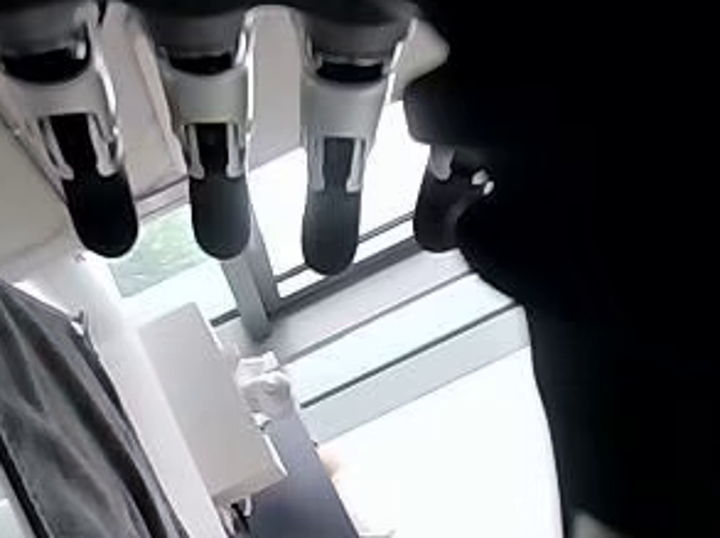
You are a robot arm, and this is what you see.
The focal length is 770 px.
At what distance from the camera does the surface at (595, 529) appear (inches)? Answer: 2.5in
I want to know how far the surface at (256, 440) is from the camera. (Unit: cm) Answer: 102.3cm
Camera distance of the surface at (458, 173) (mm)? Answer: 161mm
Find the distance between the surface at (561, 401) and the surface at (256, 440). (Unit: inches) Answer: 39.4in
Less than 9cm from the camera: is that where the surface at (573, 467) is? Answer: Yep
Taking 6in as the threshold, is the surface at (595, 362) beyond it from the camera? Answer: Nope
